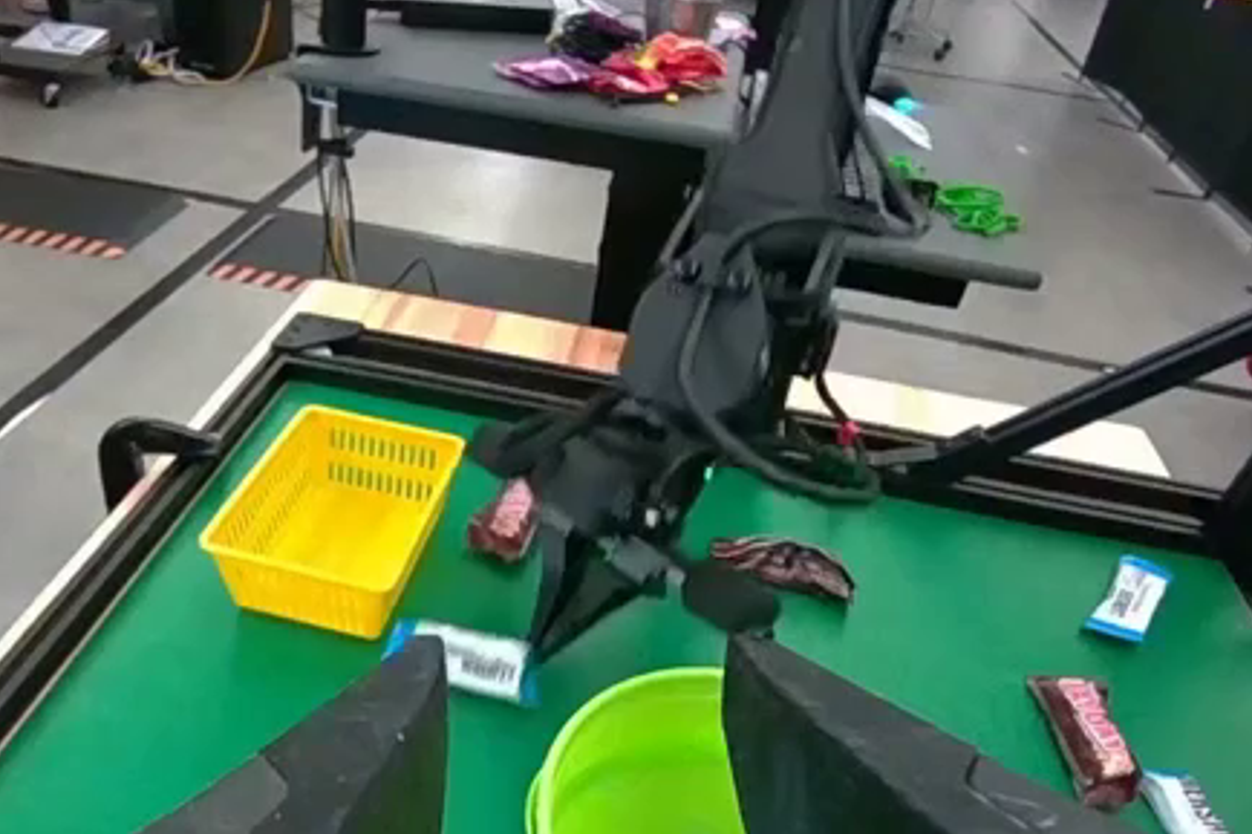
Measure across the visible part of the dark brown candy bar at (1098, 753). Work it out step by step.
True span ≈ 7.4 cm
Edge pixels: (1064, 678), (1122, 804)
Span in the image = √((1122 − 1064)² + (804 − 678)²) = 139 px
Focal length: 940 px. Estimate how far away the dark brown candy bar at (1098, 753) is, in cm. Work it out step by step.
Depth = focal length × true span / span in the image = 940 × 7.4 / 139 = 50.0 cm
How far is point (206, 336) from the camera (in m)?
2.470
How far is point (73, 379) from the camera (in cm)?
226.1
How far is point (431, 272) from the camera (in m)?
2.813
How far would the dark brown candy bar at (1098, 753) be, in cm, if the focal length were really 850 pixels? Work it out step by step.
Depth = focal length × true span / span in the image = 850 × 7.4 / 139 = 45.3 cm
